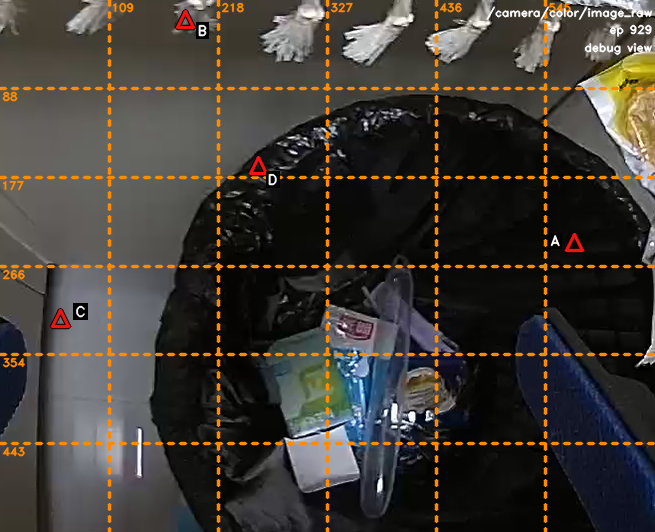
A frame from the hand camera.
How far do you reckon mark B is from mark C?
758 mm
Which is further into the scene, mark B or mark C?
mark C
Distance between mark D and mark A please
199 mm
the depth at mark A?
355 mm
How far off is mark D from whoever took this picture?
292 mm
